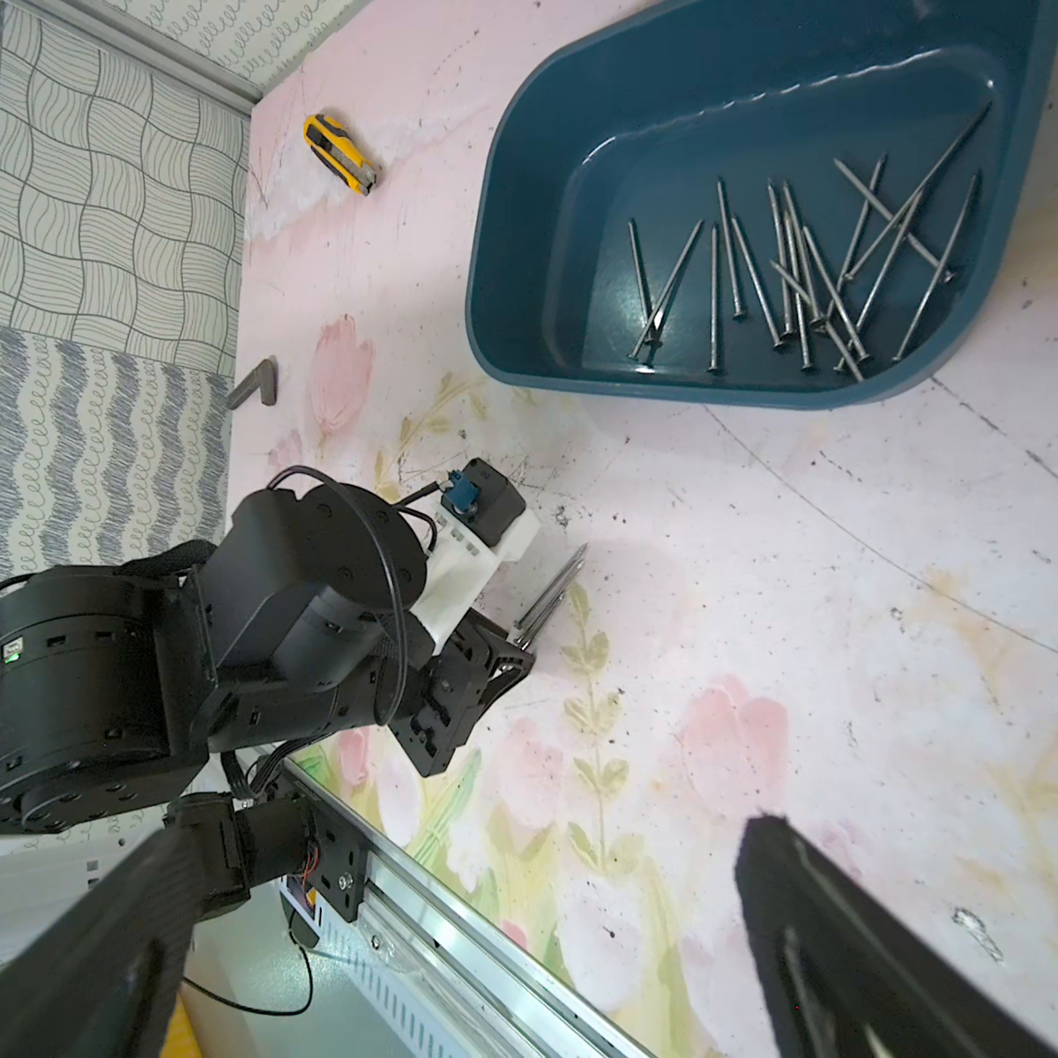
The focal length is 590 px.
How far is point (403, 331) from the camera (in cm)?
51.0
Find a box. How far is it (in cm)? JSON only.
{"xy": [502, 275], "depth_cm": 36.4}
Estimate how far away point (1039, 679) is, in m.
0.22
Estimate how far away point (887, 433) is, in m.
0.26
